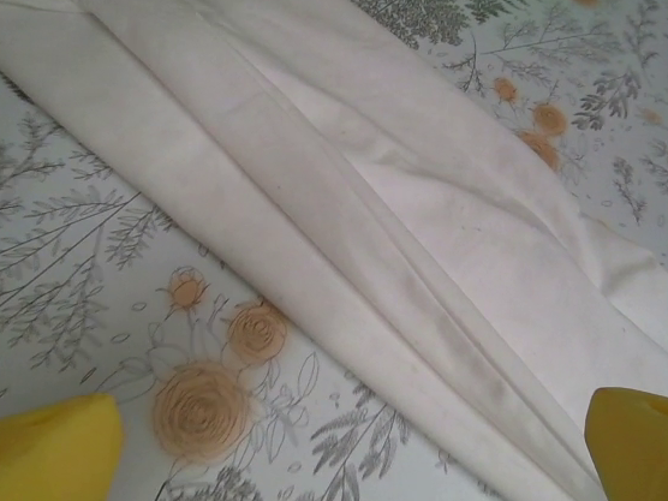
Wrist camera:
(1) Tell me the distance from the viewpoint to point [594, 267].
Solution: 28.9 cm.
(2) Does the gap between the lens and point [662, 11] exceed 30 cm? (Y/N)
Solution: Y.
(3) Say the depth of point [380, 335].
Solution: 23.4 cm.
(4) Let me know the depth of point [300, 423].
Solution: 20.9 cm.
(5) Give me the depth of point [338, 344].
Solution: 22.6 cm.
